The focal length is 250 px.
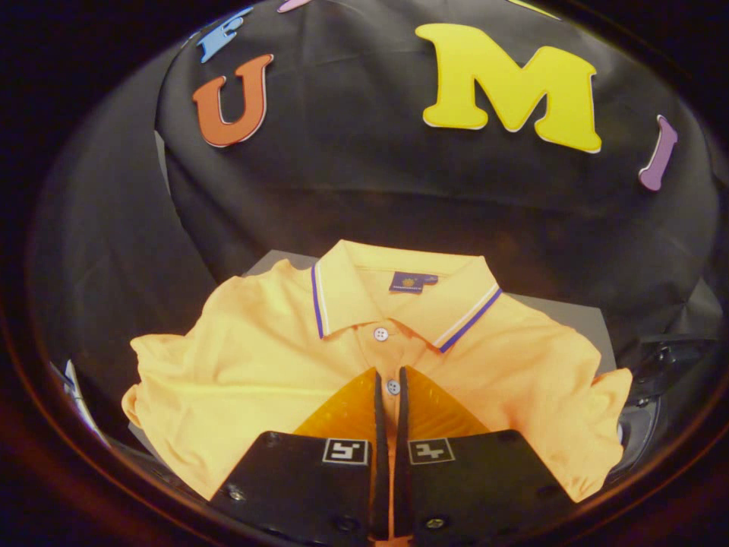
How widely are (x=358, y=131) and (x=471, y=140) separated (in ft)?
0.76

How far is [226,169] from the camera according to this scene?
0.58 meters

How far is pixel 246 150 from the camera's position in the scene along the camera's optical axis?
0.52m

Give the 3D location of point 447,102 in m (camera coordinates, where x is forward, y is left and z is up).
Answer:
(0.330, -0.142, 0.374)

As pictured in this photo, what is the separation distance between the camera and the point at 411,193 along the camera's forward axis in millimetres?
501

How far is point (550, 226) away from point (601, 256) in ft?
0.71

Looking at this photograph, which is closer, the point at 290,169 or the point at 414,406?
the point at 414,406

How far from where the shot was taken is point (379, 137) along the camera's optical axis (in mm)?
429

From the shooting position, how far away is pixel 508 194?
426 mm

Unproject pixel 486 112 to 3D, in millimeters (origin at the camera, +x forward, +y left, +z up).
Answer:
(318, -216, 357)

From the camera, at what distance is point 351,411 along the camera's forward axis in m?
0.10

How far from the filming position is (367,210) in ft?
1.86

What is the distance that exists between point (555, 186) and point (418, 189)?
31.2 centimetres

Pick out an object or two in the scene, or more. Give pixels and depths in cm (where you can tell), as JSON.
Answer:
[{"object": "polo shirt", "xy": [260, 381]}, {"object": "square black-and-white marker", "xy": [347, 450], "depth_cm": 5.9}, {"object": "small dark label", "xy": [412, 282]}]

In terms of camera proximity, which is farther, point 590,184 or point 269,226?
point 269,226

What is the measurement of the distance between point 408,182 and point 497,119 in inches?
9.91

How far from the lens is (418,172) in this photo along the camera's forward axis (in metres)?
0.46

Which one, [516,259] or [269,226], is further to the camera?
[269,226]
